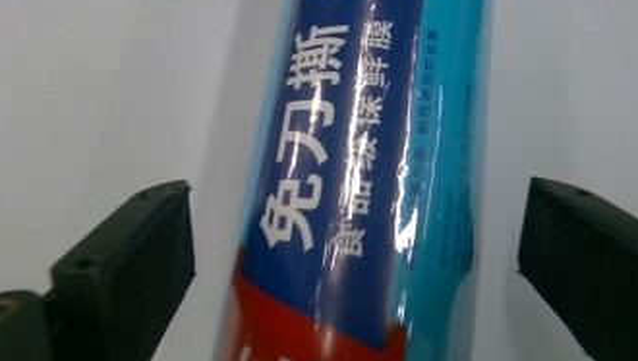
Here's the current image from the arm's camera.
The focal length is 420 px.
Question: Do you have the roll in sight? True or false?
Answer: True.

